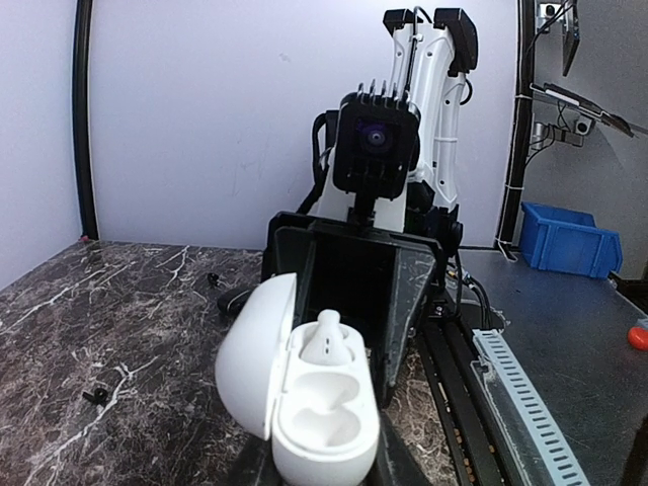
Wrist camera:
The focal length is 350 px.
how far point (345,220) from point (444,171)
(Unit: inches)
~11.6 in.

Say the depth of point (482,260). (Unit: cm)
~67.4 cm.

